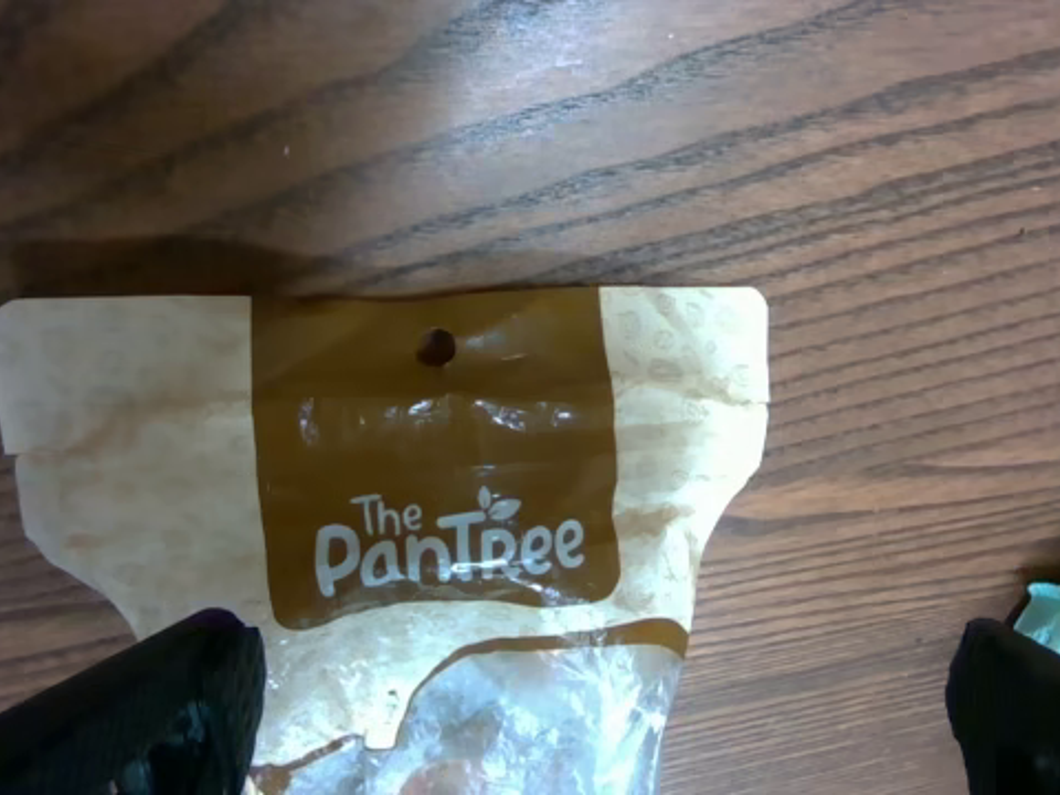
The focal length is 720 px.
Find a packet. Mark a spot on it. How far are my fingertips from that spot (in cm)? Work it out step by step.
Where the fingertips would meet: pixel (585, 652), depth ~ 9.5 cm
Packet: pixel (429, 475), depth ~ 13.8 cm
Ahead = object depth - fingertip depth = 13.8 - 9.5 = 4.3 cm
Right of the fingertips ~ -3.0 cm
Down from the fingertips ~ -1.9 cm
Straight-line distance = sqrt(ahead**2 + right**2 + down**2) = sqrt(4.3**2 + (-3.0)**2 + (-1.9)**2) = 5.6 cm
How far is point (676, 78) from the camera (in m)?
0.146
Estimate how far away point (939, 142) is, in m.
0.164
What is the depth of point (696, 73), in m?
0.146
